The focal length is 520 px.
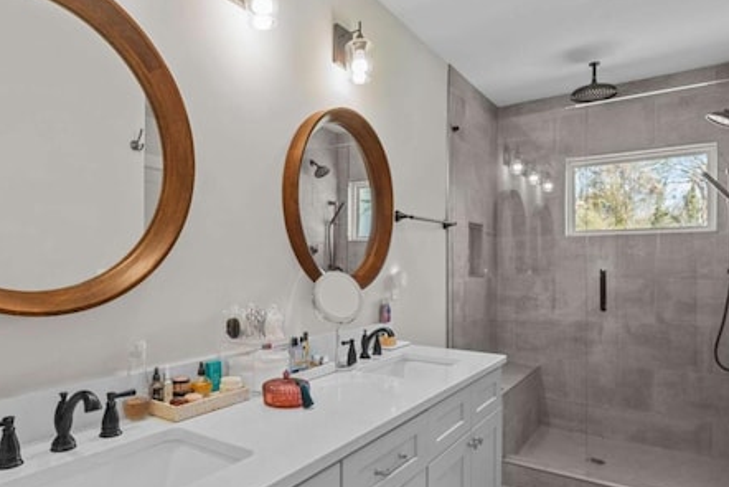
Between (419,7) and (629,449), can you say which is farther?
(629,449)

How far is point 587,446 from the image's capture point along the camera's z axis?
3346 mm

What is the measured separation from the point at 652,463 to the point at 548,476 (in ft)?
2.37

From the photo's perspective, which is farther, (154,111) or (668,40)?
(668,40)

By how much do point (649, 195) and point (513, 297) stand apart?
3.47ft

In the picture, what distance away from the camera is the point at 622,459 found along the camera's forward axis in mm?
3206

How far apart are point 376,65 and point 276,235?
45.6 inches

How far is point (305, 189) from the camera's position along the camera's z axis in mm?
2019

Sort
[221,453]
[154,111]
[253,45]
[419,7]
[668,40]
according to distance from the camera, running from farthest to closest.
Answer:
[668,40]
[419,7]
[253,45]
[154,111]
[221,453]

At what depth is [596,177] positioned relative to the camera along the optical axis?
3.56 metres

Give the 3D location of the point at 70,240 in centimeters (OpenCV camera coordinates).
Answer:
(-73, -1, 121)

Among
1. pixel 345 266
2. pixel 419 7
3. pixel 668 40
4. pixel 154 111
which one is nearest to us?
pixel 154 111

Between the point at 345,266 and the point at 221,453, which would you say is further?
the point at 345,266

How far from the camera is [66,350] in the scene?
3.91 feet

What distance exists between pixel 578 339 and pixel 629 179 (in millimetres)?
1080

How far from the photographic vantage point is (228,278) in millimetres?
1656

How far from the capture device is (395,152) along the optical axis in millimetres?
2693

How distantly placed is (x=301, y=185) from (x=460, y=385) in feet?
3.06

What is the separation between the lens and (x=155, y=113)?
144 cm

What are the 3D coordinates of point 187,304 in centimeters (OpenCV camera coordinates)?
(-54, 18, 150)

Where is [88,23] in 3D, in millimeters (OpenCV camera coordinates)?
(-708, -561, 1277)

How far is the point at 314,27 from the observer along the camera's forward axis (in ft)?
6.94

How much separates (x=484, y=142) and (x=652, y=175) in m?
1.06
